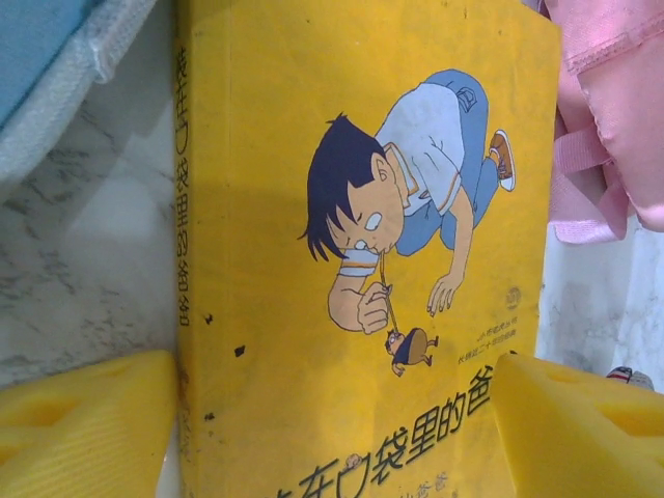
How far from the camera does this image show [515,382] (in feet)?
0.28

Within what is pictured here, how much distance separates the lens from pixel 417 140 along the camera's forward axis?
0.12 metres

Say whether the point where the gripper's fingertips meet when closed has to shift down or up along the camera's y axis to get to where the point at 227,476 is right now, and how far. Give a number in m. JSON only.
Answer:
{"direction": "down", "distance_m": 0.024}

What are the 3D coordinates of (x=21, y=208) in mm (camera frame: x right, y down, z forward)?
(-56, -7, 73)

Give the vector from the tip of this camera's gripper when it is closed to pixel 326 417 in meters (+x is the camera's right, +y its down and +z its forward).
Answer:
(-0.002, 0.017, 0.015)

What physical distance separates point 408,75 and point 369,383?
0.09m

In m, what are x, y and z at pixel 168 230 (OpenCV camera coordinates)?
(-0.036, -0.004, 0.090)

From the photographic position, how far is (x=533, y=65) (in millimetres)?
148

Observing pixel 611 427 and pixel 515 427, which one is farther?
pixel 515 427

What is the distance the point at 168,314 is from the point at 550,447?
82mm

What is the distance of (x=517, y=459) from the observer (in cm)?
8.4

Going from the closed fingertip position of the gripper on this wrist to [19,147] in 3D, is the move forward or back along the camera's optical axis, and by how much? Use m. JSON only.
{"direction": "back", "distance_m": 0.043}

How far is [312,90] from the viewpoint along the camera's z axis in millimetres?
94

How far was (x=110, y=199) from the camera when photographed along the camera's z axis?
0.270 feet

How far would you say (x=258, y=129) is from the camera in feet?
0.29

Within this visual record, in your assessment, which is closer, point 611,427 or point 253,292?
point 611,427

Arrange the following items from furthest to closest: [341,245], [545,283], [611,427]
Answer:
[545,283] → [341,245] → [611,427]

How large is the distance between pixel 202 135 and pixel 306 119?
0.03 metres

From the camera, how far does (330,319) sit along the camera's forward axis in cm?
10.6

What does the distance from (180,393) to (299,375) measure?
2.8 centimetres

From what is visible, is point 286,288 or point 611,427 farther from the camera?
point 286,288

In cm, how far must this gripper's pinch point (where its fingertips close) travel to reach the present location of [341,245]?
3.2

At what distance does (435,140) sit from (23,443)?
0.384 ft

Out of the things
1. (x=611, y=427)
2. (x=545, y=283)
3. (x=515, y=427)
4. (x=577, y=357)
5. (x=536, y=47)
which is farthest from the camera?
(x=577, y=357)

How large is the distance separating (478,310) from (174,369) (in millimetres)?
106

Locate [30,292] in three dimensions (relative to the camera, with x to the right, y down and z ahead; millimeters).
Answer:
(-56, 8, 76)

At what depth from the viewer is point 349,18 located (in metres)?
0.10
